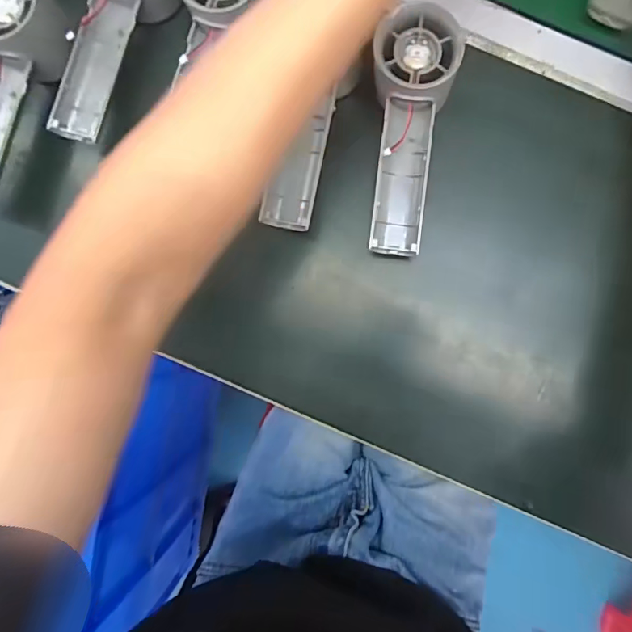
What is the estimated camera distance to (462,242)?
518mm

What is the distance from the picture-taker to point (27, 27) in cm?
31.5

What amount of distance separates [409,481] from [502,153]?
35.9 centimetres

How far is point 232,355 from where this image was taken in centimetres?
50.2

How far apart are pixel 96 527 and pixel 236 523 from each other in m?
0.128

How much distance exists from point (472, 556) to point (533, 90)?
1.556ft

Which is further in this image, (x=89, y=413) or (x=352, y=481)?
(x=352, y=481)

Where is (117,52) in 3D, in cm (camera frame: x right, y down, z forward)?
(-13.7, -18.8, 33.3)

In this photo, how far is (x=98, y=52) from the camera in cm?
33.3

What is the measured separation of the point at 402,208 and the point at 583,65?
0.188m

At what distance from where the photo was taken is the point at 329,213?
0.503 metres

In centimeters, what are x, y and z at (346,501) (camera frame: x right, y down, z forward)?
(3.7, 19.7, 49.9)

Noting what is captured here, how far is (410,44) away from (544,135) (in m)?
0.229

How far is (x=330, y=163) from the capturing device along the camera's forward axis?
482mm

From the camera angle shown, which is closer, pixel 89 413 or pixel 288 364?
pixel 89 413

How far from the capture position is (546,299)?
491 millimetres

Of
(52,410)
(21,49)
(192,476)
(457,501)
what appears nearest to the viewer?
(52,410)

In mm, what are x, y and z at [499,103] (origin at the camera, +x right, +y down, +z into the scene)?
(192, -223, 439)

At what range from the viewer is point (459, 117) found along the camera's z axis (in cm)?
45.8

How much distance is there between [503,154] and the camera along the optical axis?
46.3 cm

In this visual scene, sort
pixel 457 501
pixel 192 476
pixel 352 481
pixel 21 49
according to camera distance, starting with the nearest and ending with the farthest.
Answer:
pixel 21 49 < pixel 457 501 < pixel 352 481 < pixel 192 476

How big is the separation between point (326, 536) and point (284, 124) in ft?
1.278

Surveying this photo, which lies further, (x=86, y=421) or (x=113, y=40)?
(x=113, y=40)
